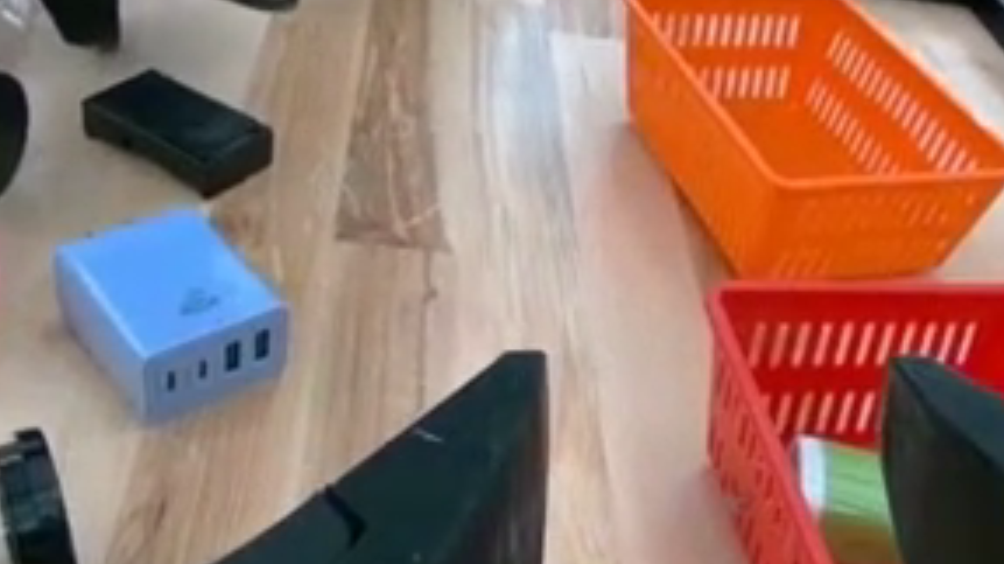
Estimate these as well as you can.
comparing the orange basket located at (x=823, y=92) and the blue block located at (x=176, y=320), the one that's actually smaller is the blue block.
In the frame, the blue block located at (x=176, y=320) relative to the red basket located at (x=813, y=338) is on the left.
Pushing the orange basket located at (x=823, y=92) to the blue block located at (x=176, y=320) moves it, in depth from the camera, closer
